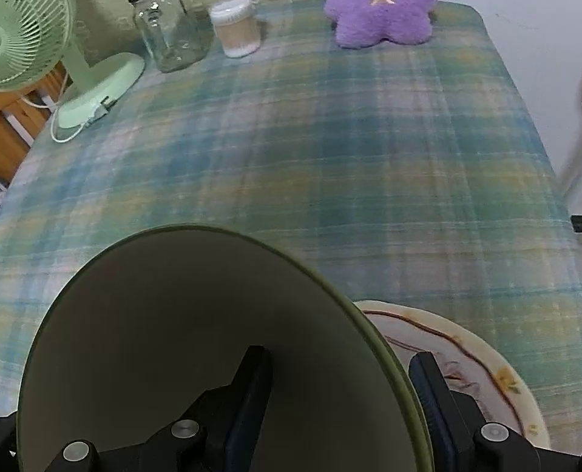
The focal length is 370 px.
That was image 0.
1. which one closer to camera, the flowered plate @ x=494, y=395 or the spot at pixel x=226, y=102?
The flowered plate @ x=494, y=395
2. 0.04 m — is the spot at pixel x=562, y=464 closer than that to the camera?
No
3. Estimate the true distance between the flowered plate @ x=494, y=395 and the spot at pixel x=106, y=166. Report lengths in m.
0.440 m
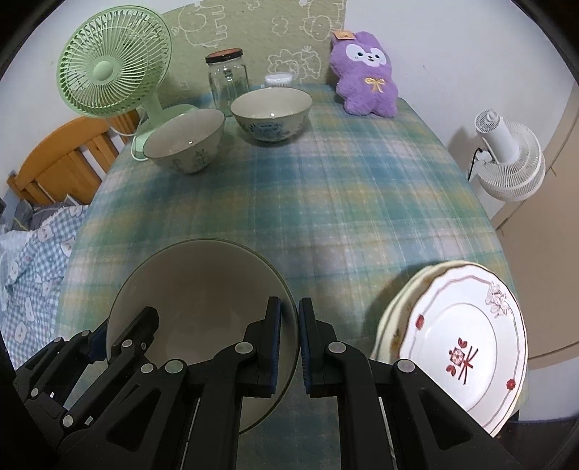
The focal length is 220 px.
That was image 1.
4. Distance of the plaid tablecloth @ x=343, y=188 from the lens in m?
0.277 m
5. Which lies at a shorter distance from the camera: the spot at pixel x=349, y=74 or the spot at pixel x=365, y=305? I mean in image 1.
The spot at pixel x=365, y=305
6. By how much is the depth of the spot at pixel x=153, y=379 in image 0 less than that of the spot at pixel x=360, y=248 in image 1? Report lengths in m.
0.112 m
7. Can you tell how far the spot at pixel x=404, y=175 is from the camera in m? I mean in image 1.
0.289 m
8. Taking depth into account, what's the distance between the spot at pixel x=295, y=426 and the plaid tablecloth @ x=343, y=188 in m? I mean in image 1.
0.275 m
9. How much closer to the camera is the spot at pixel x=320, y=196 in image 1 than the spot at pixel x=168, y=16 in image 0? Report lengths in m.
0.138 m
